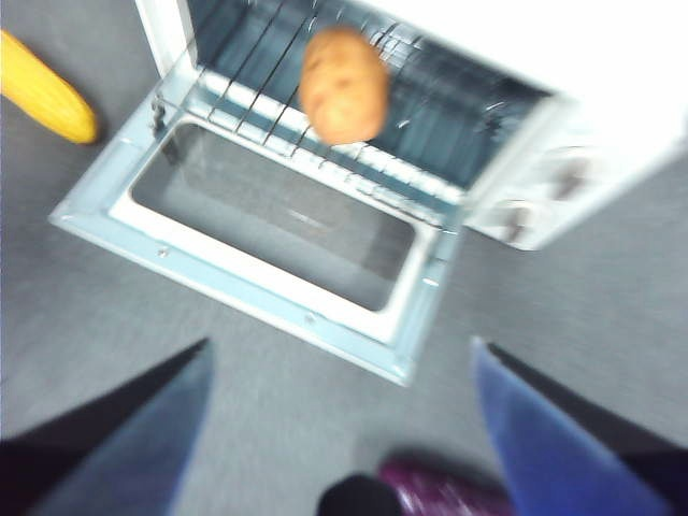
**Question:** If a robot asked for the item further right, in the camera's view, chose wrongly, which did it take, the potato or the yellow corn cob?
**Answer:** the yellow corn cob

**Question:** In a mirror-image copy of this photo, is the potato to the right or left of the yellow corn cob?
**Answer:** left

